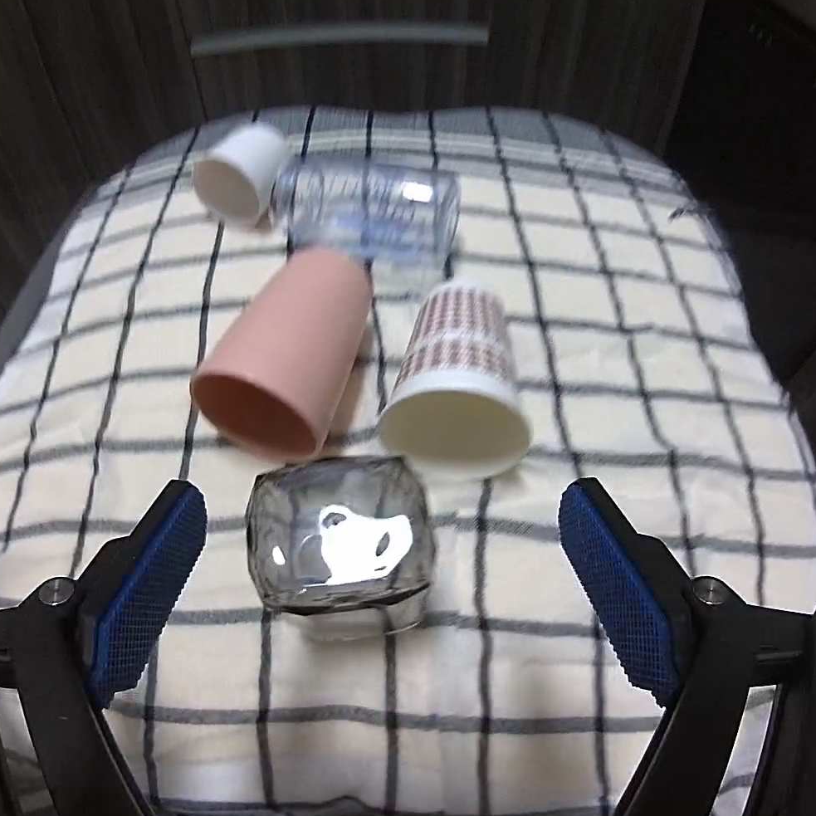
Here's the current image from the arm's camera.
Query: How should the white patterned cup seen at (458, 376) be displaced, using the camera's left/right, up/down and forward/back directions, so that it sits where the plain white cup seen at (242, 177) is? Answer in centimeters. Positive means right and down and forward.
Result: (-13.4, -13.6, 12.7)
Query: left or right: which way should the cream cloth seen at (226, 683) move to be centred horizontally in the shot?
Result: right
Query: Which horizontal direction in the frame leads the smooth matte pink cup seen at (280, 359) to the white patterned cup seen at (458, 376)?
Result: right
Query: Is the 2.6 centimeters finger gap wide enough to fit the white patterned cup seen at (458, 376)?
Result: No.
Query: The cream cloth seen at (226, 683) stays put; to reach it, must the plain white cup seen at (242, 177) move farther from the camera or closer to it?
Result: closer
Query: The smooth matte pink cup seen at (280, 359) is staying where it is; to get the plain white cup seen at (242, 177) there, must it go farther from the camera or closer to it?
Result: closer
